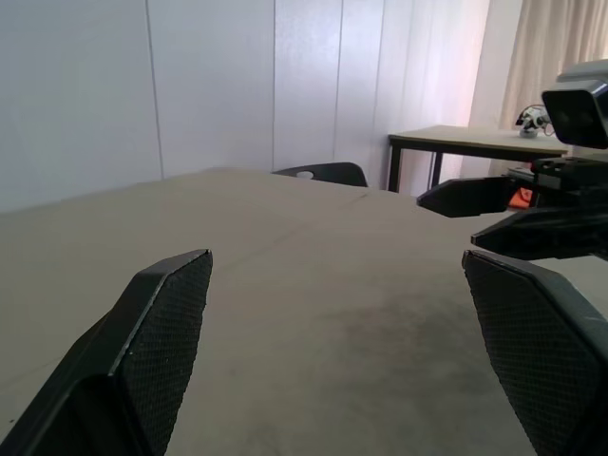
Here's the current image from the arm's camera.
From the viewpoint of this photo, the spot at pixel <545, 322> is 3 inches away.
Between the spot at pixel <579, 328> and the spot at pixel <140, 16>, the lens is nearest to the spot at pixel <579, 328>.
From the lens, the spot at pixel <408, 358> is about 10 inches away.
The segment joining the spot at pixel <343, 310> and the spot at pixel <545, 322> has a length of 10 inches.
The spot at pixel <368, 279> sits 14 inches from the camera.
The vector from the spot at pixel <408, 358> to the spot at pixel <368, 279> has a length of 5 inches.
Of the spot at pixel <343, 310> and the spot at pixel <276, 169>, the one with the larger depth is the spot at pixel <276, 169>.
